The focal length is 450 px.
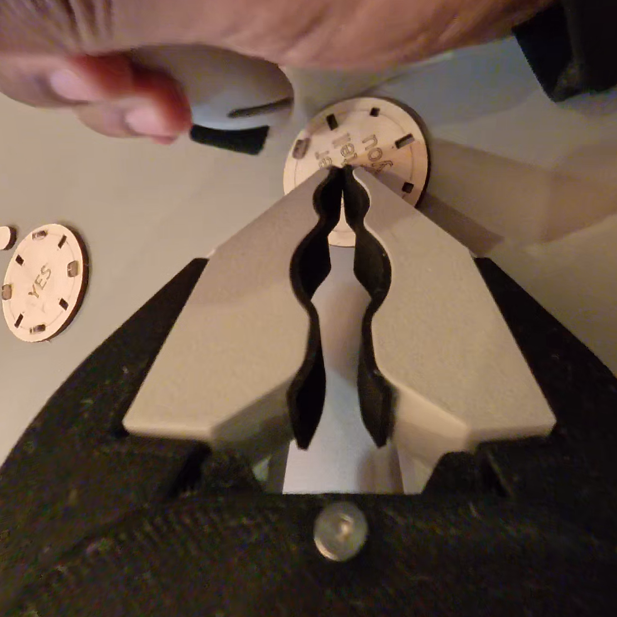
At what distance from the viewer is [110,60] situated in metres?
0.09

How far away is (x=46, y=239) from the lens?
21.8 cm

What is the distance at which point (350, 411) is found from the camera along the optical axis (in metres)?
0.15

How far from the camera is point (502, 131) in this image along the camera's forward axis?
4.97 inches

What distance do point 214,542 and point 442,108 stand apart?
0.13 m

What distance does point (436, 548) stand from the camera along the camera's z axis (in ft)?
0.18

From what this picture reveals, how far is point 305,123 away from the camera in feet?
0.53

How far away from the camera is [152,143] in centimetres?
19.5

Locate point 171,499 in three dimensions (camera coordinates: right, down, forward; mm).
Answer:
(-17, 23, 64)

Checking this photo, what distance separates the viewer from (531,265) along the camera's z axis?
12.3 cm

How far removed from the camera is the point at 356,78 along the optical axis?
0.15 meters

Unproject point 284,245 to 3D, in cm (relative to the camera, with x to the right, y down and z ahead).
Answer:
(-0.5, -1.5, 10.1)

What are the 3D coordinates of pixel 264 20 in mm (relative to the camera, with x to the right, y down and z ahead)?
(-7, -49, 69)
